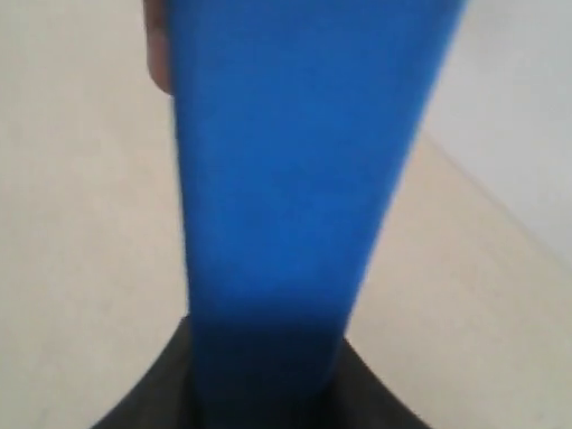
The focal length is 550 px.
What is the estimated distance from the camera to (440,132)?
61.7 centimetres

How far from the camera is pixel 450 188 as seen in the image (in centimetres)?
60.6

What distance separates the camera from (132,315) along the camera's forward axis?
43.8cm

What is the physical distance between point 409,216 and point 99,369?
0.328 m

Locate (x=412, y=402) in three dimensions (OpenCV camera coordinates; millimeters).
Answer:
(98, 146, 437)

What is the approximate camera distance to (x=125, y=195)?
51.5cm

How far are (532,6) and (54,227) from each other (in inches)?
17.76

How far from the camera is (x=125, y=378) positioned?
1.329 ft

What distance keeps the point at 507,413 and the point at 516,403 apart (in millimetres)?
14

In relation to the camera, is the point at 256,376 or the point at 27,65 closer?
the point at 256,376

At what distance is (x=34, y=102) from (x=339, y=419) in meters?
0.582

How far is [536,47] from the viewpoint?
491 mm

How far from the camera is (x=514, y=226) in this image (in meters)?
0.588

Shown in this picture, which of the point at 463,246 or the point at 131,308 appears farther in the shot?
the point at 463,246

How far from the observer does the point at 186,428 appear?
2.93 inches

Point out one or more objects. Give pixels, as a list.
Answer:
- binder (284,161)

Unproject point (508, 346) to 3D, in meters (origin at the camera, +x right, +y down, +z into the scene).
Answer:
(0.192, 0.114, 0.491)

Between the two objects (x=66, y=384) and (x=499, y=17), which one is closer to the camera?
(x=66, y=384)
